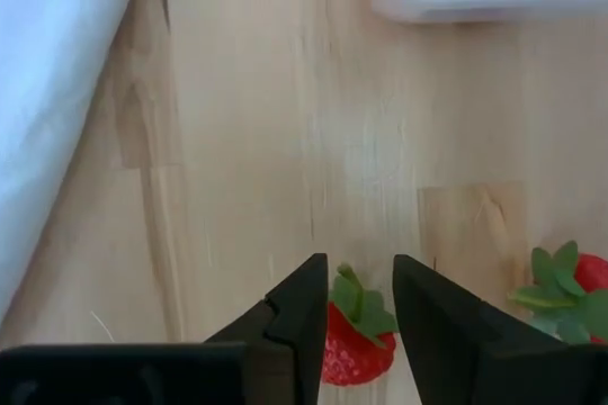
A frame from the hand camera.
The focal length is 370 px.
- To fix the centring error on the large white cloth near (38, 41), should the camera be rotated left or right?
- Left.
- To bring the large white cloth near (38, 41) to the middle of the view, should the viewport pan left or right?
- Left.
